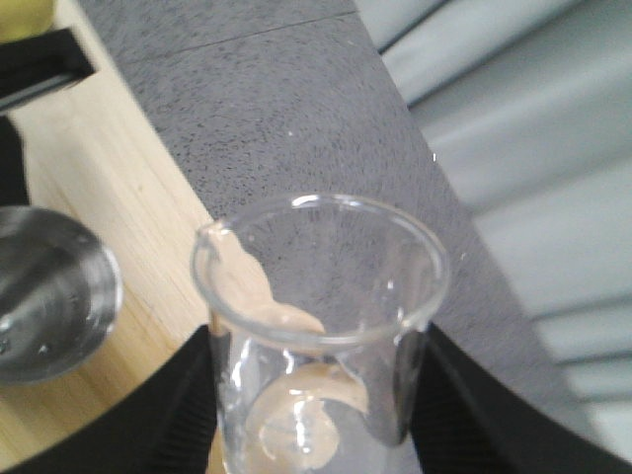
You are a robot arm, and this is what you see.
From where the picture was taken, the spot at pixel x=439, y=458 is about 9 cm away.
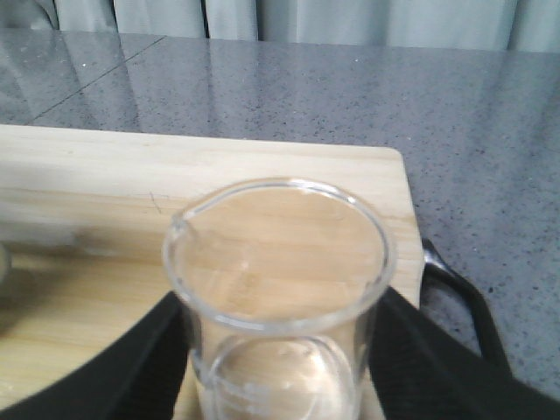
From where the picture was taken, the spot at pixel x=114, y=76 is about 42 cm away.
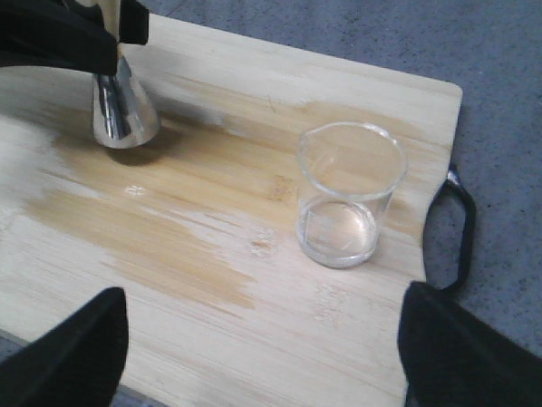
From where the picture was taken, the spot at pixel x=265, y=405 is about 19 cm away.
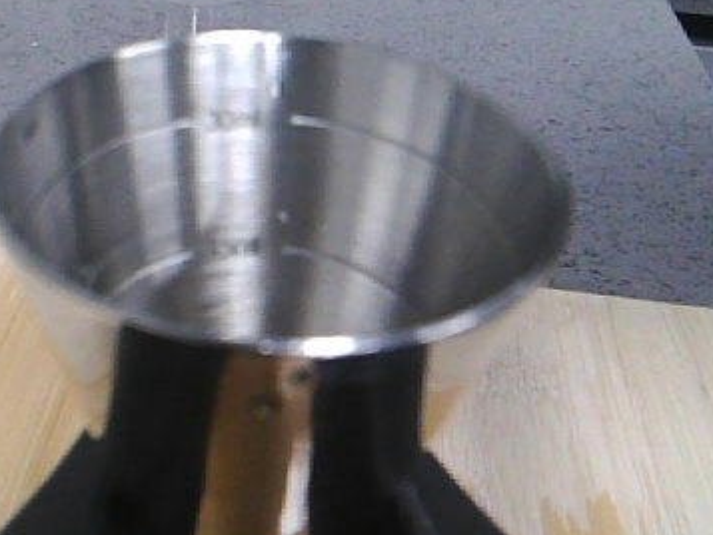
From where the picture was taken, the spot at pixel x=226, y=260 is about 11 cm away.
